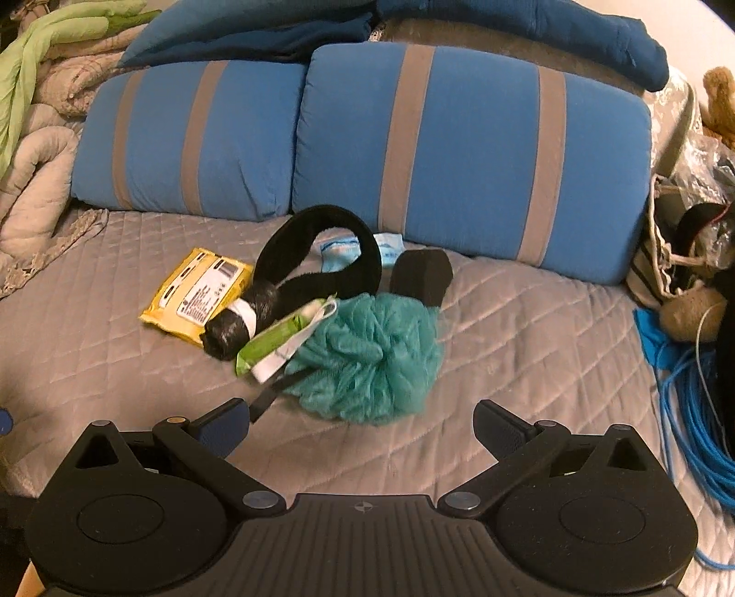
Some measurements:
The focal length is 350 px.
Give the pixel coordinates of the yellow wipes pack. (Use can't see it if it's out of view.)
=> column 198, row 294
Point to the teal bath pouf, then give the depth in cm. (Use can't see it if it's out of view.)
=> column 368, row 363, 25 centimeters
